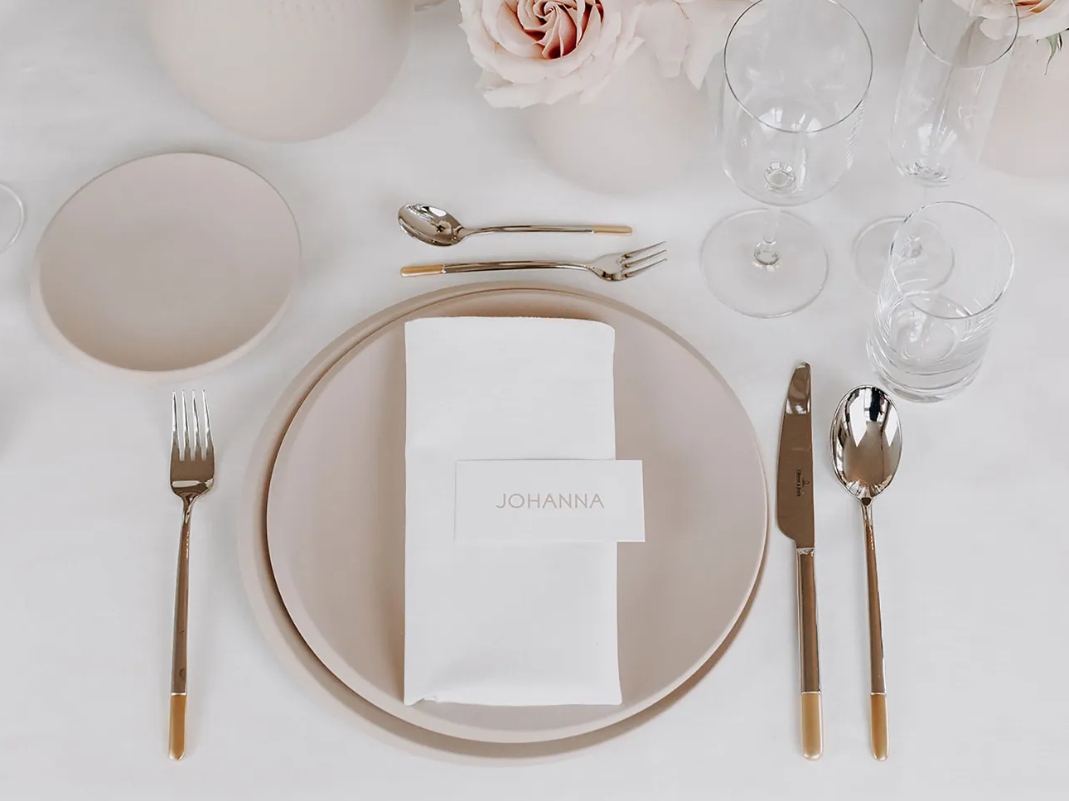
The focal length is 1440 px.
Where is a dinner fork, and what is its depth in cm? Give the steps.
Location: (185, 489)
Edges: (174, 757), (193, 391)
Size in the image = sqrt((193 - 174)^2 + (757 - 391)^2) = 366 px
True size ≈ 20.5 cm
Depth = focal length * true size / size in the image = 1440 * 20.5 / 366 = 80.7 cm
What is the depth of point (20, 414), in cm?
82.5
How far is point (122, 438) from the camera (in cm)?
82.0
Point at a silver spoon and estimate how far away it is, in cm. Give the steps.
Location: (869, 481)
Edges: (863, 388), (880, 757)
Size in the image = sqrt((880 - 863)^2 + (757 - 388)^2) = 369 px
True size ≈ 20.7 cm
Depth = focal length * true size / size in the image = 1440 * 20.7 / 369 = 80.8 cm
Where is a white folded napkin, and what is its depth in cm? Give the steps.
Location: (505, 586)
Edges: (505, 318), (507, 702)
Size in the image = sqrt((507 - 505)^2 + (702 - 318)^2) = 384 px
True size ≈ 20.0 cm
Depth = focal length * true size / size in the image = 1440 * 20.0 / 384 = 75.0 cm
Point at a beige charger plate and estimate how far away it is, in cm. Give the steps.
Location: (365, 528)
Edges: (242, 539), (767, 512)
Size in the image = sqrt((767 - 242)^2 + (539 - 512)^2) = 526 px
True size ≈ 28.1 cm
Depth = focal length * true size / size in the image = 1440 * 28.1 / 526 = 76.9 cm
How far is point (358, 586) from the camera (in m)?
0.76
